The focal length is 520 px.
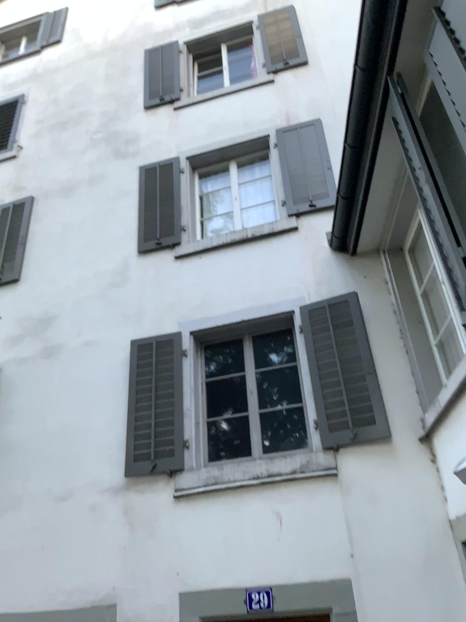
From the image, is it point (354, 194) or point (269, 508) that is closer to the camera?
point (269, 508)

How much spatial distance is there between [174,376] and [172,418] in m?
0.39

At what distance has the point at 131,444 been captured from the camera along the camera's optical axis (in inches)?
189

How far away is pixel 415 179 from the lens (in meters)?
2.91

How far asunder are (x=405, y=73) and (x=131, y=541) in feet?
13.6

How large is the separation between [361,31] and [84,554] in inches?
179

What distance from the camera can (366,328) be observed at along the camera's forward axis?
4621mm

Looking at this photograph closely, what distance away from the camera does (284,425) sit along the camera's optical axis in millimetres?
4703

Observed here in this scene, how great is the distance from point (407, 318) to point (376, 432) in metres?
1.10

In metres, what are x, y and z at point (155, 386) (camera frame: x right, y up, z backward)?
(-0.73, -0.78, -4.98)

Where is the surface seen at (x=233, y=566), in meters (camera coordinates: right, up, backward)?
(0.01, -2.03, -4.05)

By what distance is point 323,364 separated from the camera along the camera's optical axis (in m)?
4.59

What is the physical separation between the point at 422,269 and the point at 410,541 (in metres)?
2.10

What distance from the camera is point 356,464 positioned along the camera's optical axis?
4141 millimetres

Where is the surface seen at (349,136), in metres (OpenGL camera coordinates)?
(0.91, 1.31, -4.05)

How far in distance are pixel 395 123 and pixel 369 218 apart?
1562 millimetres

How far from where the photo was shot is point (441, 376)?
411 cm

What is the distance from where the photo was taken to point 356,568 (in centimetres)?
380

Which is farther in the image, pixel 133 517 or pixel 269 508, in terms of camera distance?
pixel 133 517

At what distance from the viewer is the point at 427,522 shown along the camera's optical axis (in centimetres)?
381
